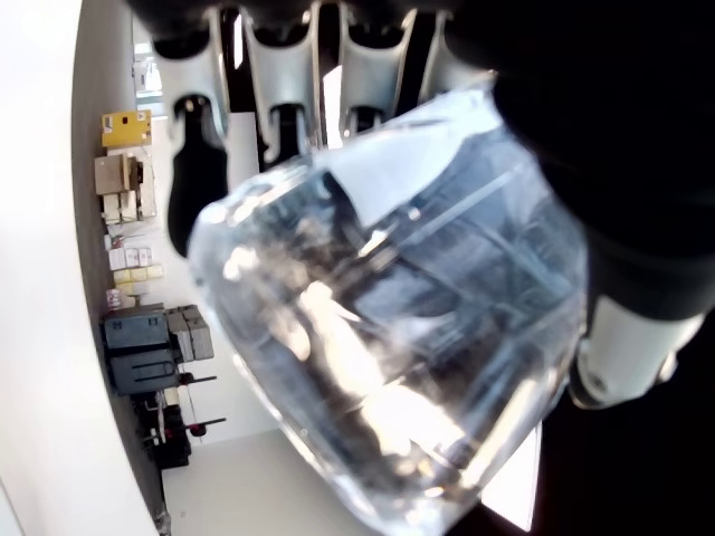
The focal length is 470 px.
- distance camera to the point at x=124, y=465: 22 in
